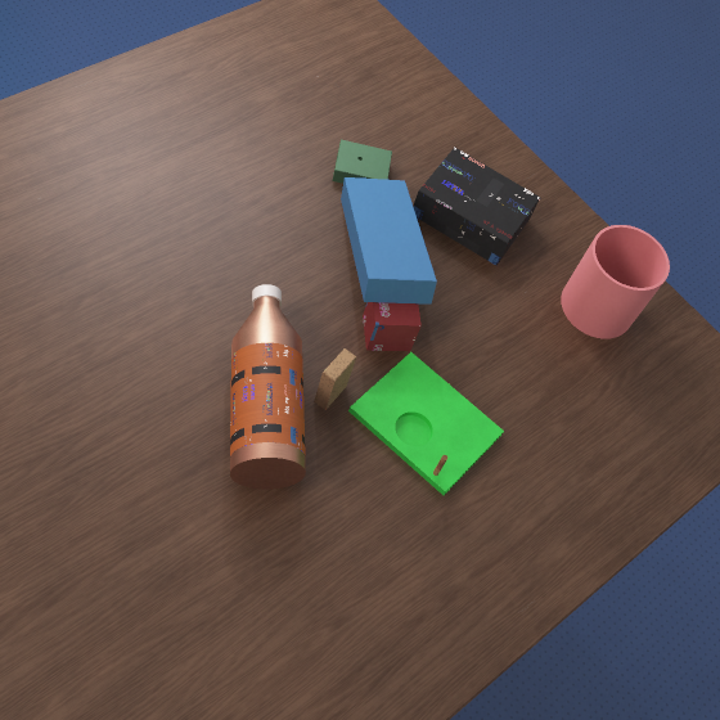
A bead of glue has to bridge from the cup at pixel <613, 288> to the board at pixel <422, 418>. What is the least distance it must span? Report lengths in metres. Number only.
0.171
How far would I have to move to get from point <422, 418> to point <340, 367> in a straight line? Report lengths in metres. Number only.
0.111
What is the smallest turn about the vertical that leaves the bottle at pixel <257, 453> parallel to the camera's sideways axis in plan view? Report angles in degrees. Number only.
87
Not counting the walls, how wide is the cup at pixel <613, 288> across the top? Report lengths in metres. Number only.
0.079
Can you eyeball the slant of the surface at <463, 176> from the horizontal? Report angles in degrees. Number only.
0
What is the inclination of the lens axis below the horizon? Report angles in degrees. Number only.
57
